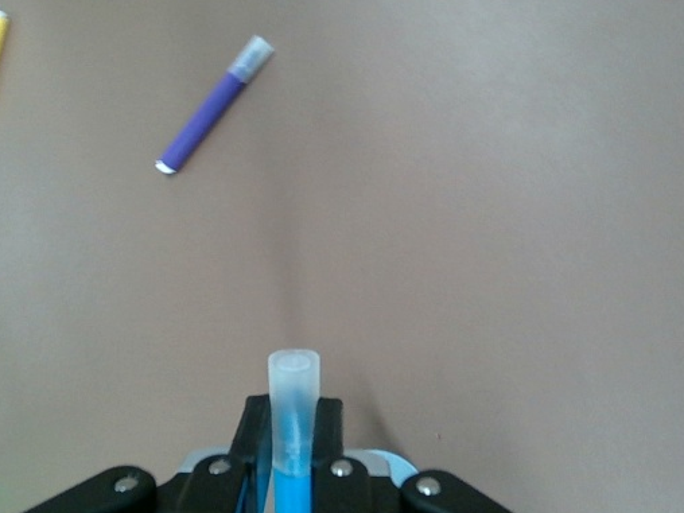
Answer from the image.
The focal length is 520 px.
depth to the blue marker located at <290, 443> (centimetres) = 15.9
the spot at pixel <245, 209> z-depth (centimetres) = 41.0
